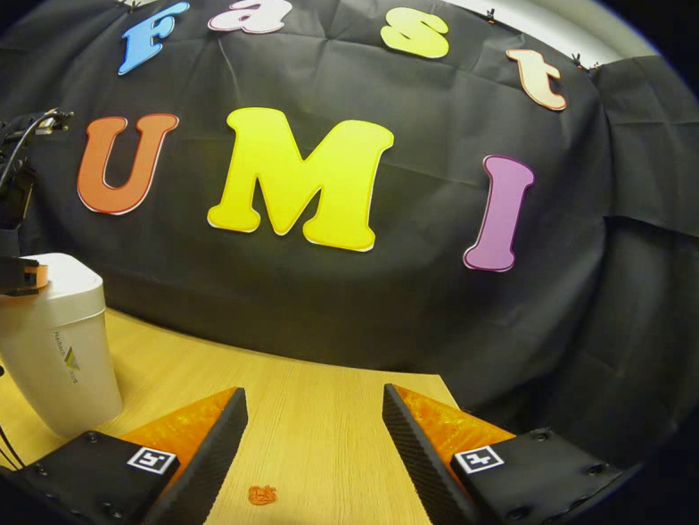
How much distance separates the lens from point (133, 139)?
1.668ft

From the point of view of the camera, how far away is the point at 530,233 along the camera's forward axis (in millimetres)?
597

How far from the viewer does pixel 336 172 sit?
0.538 metres

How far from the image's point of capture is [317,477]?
0.329m

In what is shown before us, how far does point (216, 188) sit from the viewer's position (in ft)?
1.760

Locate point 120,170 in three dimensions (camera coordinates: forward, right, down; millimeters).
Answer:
(515, -571, -271)

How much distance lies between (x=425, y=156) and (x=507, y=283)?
1.257 feet

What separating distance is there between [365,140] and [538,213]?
463 mm

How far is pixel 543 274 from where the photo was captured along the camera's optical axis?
24.43 inches

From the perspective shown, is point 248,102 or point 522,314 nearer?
point 248,102

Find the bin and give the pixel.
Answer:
[53,355]

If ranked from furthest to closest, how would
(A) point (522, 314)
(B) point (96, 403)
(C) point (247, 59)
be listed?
(A) point (522, 314)
(C) point (247, 59)
(B) point (96, 403)

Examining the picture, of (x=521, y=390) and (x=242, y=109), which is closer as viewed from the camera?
(x=242, y=109)

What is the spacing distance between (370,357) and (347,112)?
25.42 inches

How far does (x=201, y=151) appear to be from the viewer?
0.523 m

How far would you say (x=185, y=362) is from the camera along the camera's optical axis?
1.730 feet

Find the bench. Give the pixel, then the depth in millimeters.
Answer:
(300, 417), 468 millimeters

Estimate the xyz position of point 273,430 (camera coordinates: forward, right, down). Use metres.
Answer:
(0.416, -0.127, 0.344)

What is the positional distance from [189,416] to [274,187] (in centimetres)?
51.4
